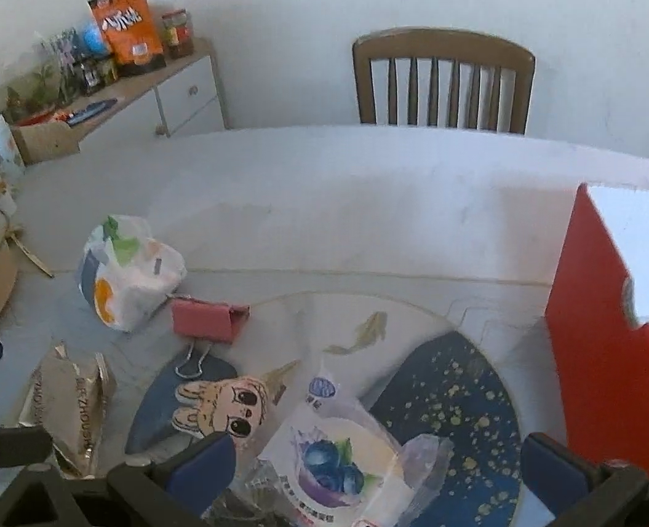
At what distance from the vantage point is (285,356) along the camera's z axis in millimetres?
310

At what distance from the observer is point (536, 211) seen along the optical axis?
1.352 feet

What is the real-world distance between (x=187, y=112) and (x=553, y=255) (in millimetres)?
1027

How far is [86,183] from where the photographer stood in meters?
0.620

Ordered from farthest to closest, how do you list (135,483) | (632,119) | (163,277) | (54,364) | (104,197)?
(632,119) > (104,197) > (163,277) > (54,364) > (135,483)

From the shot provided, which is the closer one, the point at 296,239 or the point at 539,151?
the point at 296,239

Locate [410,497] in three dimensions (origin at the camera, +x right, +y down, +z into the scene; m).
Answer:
(0.039, 0.108, 0.191)

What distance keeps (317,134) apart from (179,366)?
1.268 feet

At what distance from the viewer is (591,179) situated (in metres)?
0.454

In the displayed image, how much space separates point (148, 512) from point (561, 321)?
271 mm

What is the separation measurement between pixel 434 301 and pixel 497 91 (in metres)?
0.913

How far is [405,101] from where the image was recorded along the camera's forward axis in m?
1.194

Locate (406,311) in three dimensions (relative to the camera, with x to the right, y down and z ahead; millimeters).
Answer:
(59, 34, 328)

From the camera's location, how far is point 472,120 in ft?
3.724

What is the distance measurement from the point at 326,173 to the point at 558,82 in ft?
2.944

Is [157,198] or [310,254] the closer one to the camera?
[310,254]

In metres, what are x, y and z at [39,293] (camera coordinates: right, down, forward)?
(-0.305, 0.020, 0.420)

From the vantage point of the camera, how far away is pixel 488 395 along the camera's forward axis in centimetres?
26.1

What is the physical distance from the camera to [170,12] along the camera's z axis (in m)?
1.087

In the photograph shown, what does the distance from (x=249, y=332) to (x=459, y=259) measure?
0.179 m

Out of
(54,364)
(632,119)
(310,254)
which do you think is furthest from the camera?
(632,119)

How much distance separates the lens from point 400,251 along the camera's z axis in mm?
383

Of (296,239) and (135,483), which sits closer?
(135,483)
